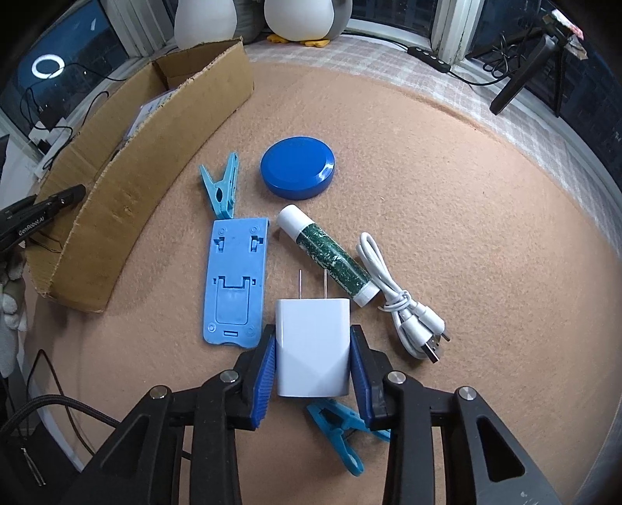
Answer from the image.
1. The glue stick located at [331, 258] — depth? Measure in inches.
About 4.9 in
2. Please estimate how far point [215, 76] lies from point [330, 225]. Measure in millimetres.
About 152 mm
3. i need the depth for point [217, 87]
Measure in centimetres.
About 14.1 cm
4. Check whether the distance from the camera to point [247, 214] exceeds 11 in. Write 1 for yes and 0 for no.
0
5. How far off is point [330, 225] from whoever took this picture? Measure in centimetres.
About 14.5 cm
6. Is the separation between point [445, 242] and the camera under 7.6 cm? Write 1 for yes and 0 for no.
0
